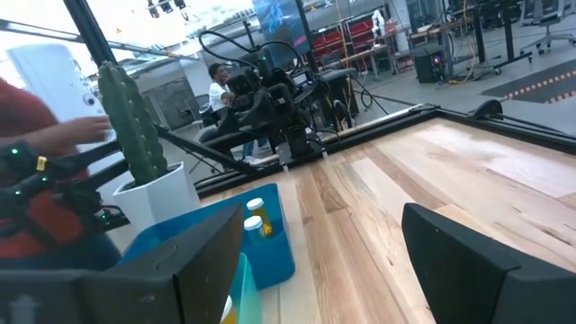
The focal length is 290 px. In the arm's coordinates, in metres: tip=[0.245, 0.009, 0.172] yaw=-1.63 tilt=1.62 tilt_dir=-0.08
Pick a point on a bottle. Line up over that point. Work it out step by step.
Bottle: at (255, 205)
Where the gripper would land: below the picture
Gap right in the picture ~ -0.116 m
Gap up in the picture ~ 0.327 m
Picture right, in the arm's axes = (cos(yaw), sin(yaw)) = (cos(-1.63), sin(-1.63)) = (-0.059, -0.998)
Picture up, in the arm's axes = (-sin(yaw), cos(yaw)) = (0.998, -0.059)
Move = gap right * picture right + gap up * picture up = -0.116 * (-0.059, -0.998) + 0.327 * (0.998, -0.059) = (0.333, 0.096) m
Goal = tip + move = (0.245, 0.009) + (0.333, 0.096) = (0.578, 0.105) m
Distance to move = sqrt(0.333**2 + 0.096**2) = 0.347 m
Already lined up (within 0.02 m)? 0.347 >= 0.02, so no
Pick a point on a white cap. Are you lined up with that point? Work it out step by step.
White cap: at (253, 223)
Where the gripper would land: below the picture
Gap right in the picture ~ -0.111 m
Gap up in the picture ~ 0.268 m
Picture right, in the arm's axes = (cos(yaw), sin(yaw)) = (cos(-1.63), sin(-1.63)) = (-0.059, -0.998)
Picture up, in the arm's axes = (-sin(yaw), cos(yaw)) = (0.998, -0.059)
Move = gap right * picture right + gap up * picture up = -0.111 * (-0.059, -0.998) + 0.268 * (0.998, -0.059) = (0.274, 0.095) m
Goal = tip + move = (0.245, 0.009) + (0.274, 0.095) = (0.519, 0.104) m
Distance to move = sqrt(0.274**2 + 0.095**2) = 0.290 m
Lined up (within 0.02 m)? 0.290 >= 0.02, so no
